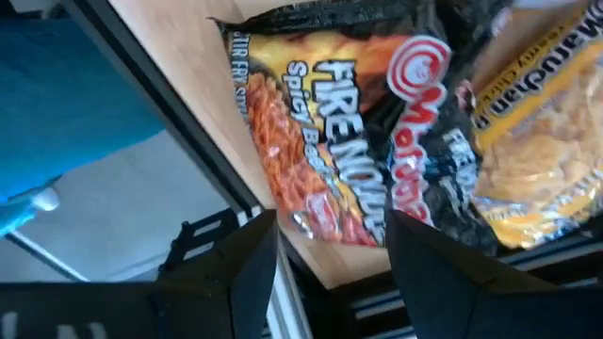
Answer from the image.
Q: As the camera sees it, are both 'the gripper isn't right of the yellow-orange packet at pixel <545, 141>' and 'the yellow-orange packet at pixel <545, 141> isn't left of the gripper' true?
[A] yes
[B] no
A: A
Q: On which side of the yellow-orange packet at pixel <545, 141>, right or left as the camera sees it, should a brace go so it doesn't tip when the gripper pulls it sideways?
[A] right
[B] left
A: B
